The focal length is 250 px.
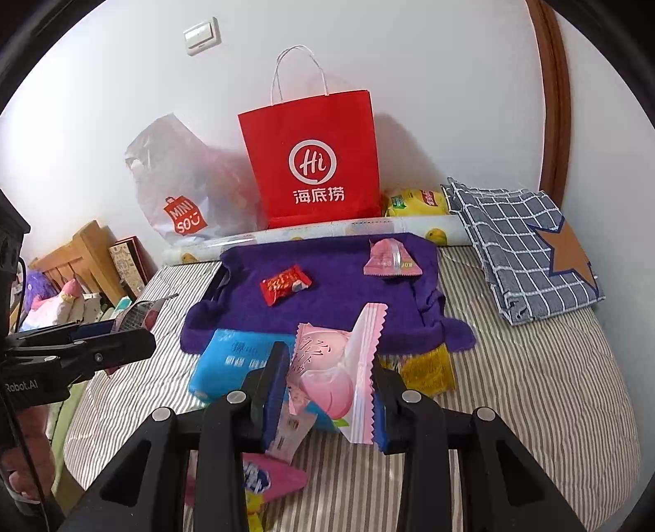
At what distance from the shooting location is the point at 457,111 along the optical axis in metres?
0.423

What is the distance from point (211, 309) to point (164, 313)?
0.137 meters

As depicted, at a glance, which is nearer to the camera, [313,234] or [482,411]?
[482,411]

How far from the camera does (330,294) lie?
370 mm

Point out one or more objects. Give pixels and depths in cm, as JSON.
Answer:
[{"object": "blue tissue pack", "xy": [232, 363], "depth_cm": 22.9}, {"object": "checked cloth", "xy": [521, 245], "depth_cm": 34.6}, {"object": "pink peach-print snack packet", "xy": [339, 365], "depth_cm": 9.6}, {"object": "yellow packet", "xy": [428, 369], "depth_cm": 20.9}]

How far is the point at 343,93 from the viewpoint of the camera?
33.2 centimetres

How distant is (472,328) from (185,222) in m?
0.554

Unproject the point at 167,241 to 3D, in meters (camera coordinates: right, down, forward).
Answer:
(-0.370, -0.065, 0.506)

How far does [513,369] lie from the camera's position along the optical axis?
22.6 centimetres

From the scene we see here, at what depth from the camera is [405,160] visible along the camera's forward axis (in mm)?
514

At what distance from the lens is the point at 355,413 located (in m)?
0.080

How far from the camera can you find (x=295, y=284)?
0.371 metres

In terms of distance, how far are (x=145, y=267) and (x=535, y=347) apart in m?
1.087

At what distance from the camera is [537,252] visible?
332mm

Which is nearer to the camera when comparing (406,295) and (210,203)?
(406,295)

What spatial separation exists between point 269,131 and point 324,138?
0.096 metres

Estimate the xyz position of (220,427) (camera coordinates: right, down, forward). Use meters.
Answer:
(-0.032, 0.047, 0.058)

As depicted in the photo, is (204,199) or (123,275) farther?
(123,275)
